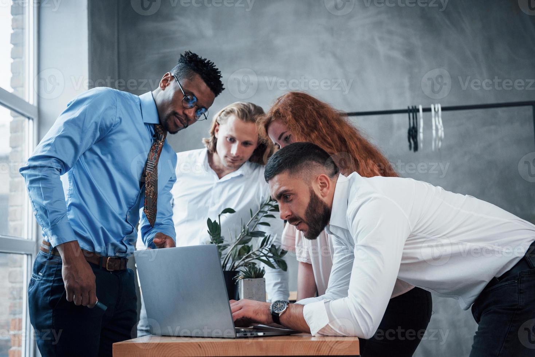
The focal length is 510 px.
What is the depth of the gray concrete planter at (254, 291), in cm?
181.0
